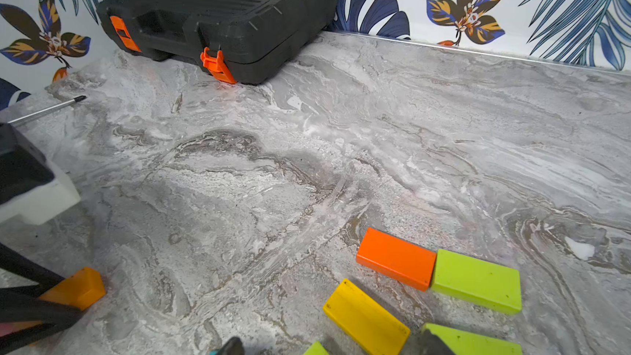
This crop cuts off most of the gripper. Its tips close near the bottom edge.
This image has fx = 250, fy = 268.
(1) Is the orange block at (x=393, y=257) left or right of the robot hand?
Solution: Right
(2) Looking at the gripper, is the yellow wooden block at (x=381, y=335) off to its left or its right?
Solution: Right
(3) What distance along the pointing axis separates the jaws from the orange block at (x=393, y=257)? Report lengths in cm.
Solution: 10.5cm
